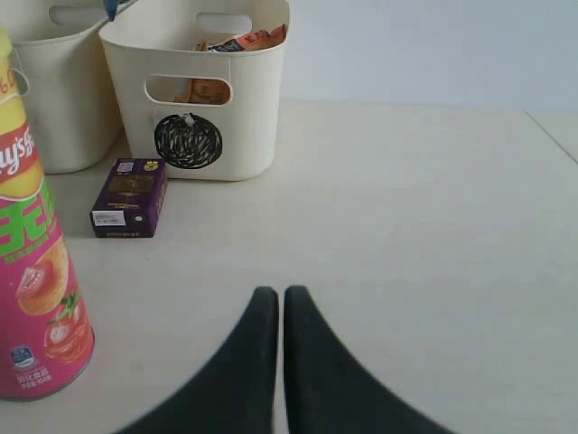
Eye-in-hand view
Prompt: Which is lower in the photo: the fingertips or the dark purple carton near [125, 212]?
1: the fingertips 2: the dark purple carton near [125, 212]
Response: 1

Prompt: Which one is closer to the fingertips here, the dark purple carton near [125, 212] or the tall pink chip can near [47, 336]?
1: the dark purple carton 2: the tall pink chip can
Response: 2

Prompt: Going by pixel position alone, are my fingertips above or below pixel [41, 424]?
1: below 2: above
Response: 2

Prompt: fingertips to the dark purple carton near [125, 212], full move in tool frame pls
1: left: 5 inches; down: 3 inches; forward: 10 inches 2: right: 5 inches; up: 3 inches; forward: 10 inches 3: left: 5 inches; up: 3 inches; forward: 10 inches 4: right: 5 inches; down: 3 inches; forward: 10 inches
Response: 1

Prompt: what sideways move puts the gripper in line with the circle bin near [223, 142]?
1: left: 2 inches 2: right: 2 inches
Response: 1

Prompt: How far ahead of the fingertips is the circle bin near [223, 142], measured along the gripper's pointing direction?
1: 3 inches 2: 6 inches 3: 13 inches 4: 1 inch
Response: 3

